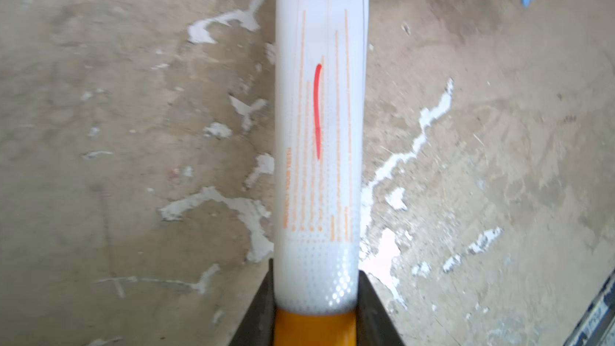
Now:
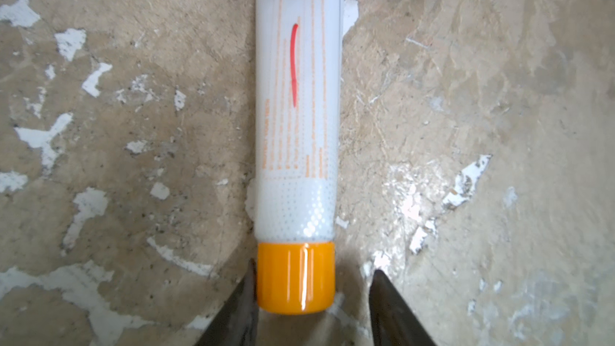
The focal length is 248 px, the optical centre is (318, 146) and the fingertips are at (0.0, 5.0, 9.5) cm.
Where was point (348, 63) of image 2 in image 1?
[436, 137]
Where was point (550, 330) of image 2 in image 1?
out of view
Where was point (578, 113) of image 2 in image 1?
[559, 223]
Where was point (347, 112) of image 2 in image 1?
[428, 168]
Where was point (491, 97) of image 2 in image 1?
[512, 193]
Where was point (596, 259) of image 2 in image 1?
[544, 317]
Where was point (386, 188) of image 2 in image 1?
[438, 225]
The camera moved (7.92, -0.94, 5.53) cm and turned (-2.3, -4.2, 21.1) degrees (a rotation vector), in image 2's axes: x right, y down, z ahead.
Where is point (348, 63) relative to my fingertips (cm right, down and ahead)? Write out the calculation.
Same point in image 1: (436, 137)
Lens distortion: small
With the camera's turn undone = (436, 137) rotated by (2.3, 4.2, -21.1) degrees = (446, 80)
Parallax in x = 446 - 348 = 98 px
Pixels from centre = 446 - 318 = 128 px
Depth = (focal length · move right - pixels from centre · move ahead) / parallax = (248 · 7.92 - 128 · 5.53) / 98 = (1964.16 - 707.84) / 98 = 1256.32 / 98 = 12.8 cm
Right of the camera ≈ 1.6 cm
Down from the camera ≈ -4.0 cm
From the fingertips = (right, down, depth) - fingertips = (1.6, -4.0, 12.8) - (0.0, 5.0, 9.5) = (1.6, -9.0, 3.3) cm
If I closed now, would that point be between the fingertips? no
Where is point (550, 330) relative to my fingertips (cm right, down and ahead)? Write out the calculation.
Same point in image 1: out of view, so can't triangulate
Estimated depth ≈ 10.9 cm
Right of the camera ≈ 10.3 cm
Down from the camera ≈ 7.6 cm
From the fingertips = (right, down, depth) - fingertips = (10.3, 7.6, 10.9) - (0.0, 5.0, 9.5) = (10.3, 2.6, 1.4) cm
If I closed now, would that point be between the fingertips? no
